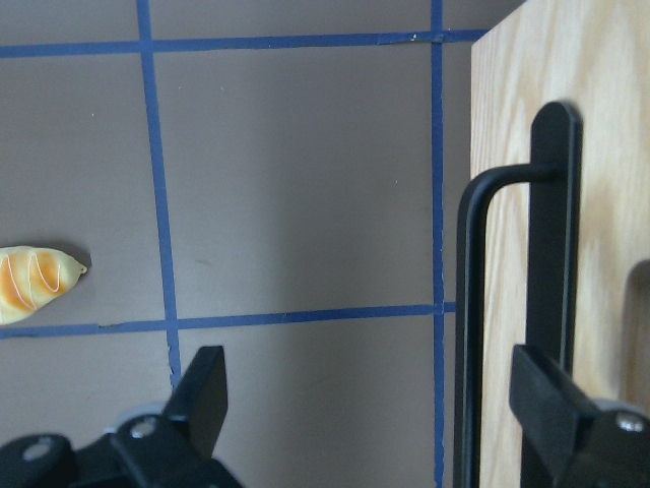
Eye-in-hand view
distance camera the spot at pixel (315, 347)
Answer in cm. 42.9
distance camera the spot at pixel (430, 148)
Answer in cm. 41.0
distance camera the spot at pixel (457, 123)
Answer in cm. 40.9
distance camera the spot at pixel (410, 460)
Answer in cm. 44.9
